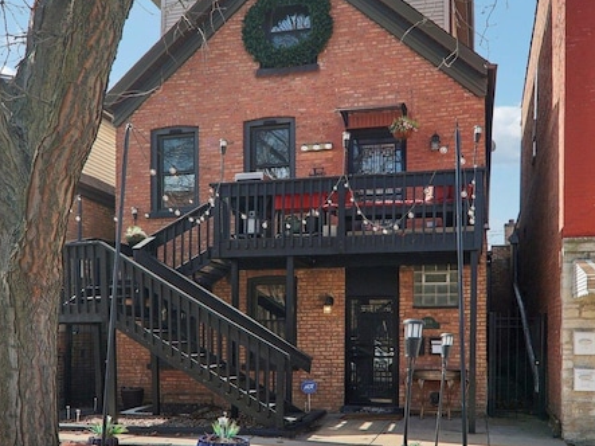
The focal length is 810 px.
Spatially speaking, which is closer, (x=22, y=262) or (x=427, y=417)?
(x=22, y=262)

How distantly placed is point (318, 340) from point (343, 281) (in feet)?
3.76

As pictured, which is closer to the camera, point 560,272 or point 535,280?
point 560,272

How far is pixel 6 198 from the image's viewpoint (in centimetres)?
747

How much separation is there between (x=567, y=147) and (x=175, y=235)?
6.50m

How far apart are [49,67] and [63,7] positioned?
60 centimetres

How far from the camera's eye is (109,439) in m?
8.83

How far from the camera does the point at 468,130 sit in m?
14.1

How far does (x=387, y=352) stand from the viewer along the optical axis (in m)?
14.7

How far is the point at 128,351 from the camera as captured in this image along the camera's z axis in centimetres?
1545

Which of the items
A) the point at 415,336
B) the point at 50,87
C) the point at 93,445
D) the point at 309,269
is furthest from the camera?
the point at 309,269

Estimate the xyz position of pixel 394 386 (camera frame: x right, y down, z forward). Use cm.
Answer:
(170, 288, 1453)

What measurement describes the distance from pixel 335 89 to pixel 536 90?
501 cm

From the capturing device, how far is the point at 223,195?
1355 cm

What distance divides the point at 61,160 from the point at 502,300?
48.7ft

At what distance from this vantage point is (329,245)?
1312cm

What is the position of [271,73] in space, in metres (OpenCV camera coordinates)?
(-0.48, -2.82, 15.17)

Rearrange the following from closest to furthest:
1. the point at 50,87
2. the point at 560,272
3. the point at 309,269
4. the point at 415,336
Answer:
1. the point at 415,336
2. the point at 50,87
3. the point at 560,272
4. the point at 309,269

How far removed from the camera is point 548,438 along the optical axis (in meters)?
11.8

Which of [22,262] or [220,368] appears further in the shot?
[220,368]

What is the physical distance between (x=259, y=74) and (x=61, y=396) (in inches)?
284

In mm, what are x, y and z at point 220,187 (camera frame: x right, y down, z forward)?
(-1281, -596, 13484)

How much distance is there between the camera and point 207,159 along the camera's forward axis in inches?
605
